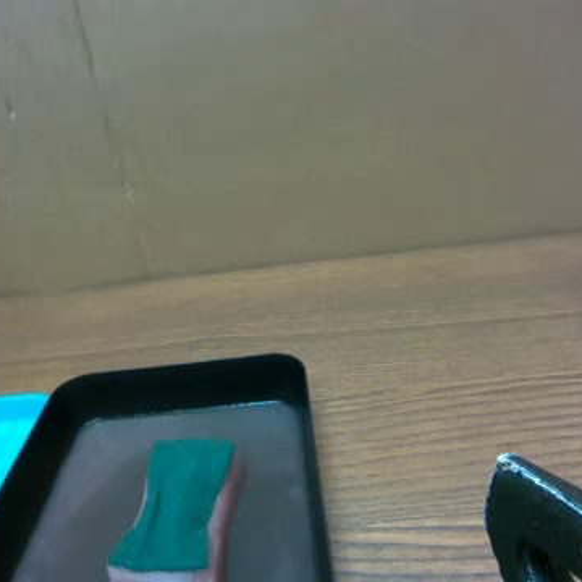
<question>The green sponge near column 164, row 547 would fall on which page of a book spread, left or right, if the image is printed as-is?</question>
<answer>left</answer>
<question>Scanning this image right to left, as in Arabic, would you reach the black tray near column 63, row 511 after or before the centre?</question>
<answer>after</answer>
